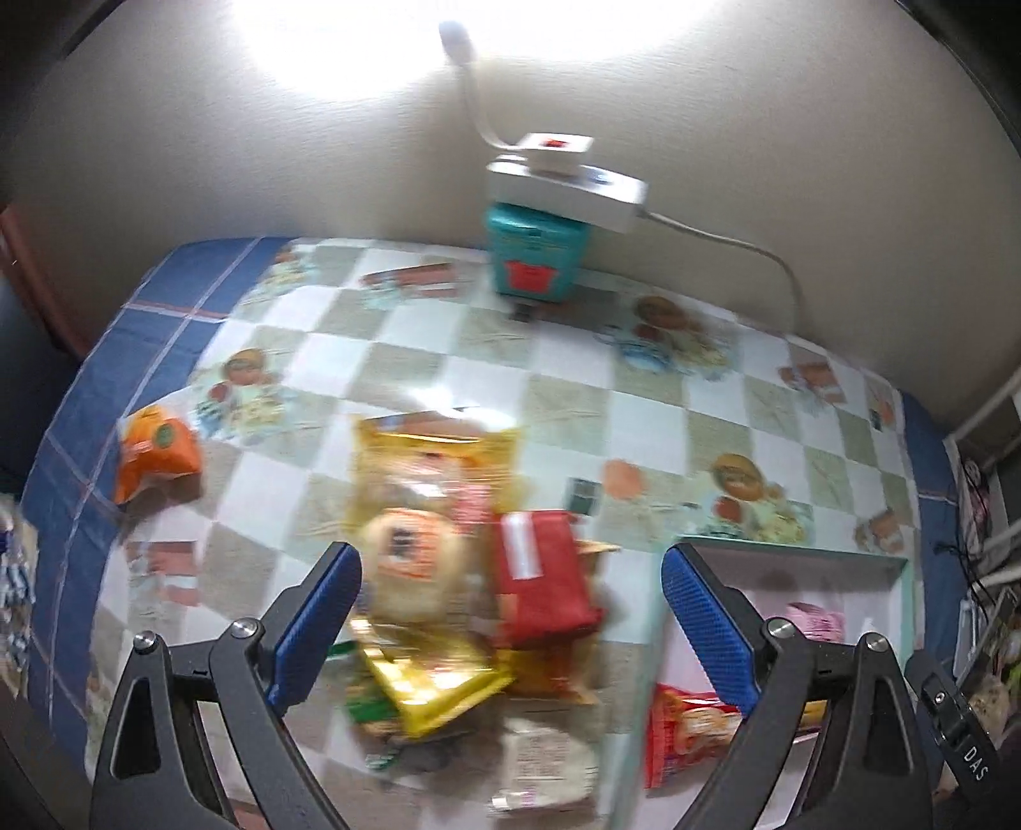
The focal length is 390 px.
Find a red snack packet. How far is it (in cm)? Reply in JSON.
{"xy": [544, 597], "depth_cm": 17.0}
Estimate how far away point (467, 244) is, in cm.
37.9
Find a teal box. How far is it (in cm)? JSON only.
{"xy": [536, 249], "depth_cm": 28.7}
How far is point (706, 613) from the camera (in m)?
0.081
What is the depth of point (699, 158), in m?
0.244
